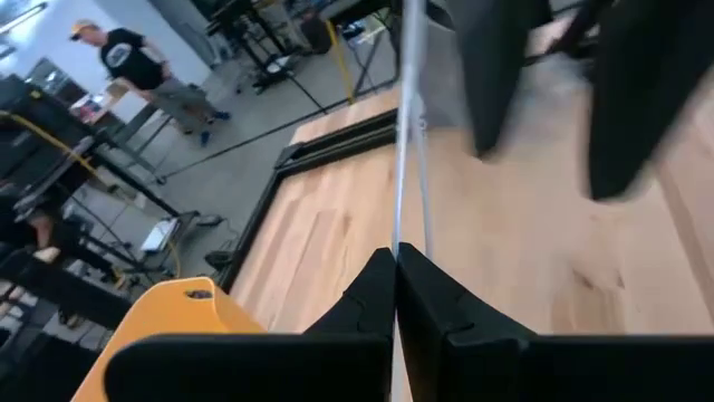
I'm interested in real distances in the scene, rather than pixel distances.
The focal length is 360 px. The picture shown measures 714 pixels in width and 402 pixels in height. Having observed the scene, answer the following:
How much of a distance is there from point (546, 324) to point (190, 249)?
281.9 cm

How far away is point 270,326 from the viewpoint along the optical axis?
492 millimetres

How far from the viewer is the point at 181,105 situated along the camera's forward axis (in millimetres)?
4273

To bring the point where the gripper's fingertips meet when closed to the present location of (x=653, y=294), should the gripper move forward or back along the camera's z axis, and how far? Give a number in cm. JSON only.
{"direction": "forward", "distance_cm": 17.2}

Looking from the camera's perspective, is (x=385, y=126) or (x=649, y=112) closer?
(x=649, y=112)

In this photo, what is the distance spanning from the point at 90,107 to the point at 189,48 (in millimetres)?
1778

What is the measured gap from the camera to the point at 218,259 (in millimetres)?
643

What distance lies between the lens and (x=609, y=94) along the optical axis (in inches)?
3.35

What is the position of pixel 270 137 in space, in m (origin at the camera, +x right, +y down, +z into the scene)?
(-0.821, -0.611, 3.320)

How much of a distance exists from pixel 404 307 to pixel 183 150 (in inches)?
202.58

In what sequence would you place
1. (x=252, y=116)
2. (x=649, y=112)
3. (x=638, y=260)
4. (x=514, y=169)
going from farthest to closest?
(x=252, y=116), (x=514, y=169), (x=638, y=260), (x=649, y=112)

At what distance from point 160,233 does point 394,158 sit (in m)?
2.756

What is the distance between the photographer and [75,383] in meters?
2.010

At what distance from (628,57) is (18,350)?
2.735m

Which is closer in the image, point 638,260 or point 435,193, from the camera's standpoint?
point 638,260

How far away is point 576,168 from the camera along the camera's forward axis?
392 mm

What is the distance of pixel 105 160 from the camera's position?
8.114ft

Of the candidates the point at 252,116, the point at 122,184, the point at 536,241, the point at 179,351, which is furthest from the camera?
the point at 252,116

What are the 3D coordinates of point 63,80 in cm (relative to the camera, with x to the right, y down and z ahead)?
(-331.6, -137.8, 398.8)

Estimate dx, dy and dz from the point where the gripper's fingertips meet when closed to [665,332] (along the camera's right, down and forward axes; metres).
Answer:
(0.215, 0.075, 0.153)

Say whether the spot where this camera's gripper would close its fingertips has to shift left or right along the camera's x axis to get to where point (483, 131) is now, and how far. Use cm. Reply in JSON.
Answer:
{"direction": "right", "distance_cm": 1.8}

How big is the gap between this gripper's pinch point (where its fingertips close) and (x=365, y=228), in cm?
40.6

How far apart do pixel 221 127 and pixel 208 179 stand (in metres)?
1.175

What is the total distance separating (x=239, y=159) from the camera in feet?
11.128

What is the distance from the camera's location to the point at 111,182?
8.322 feet

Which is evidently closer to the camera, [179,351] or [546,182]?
[179,351]

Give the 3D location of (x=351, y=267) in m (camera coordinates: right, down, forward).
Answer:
(-0.011, 0.083, 0.480)
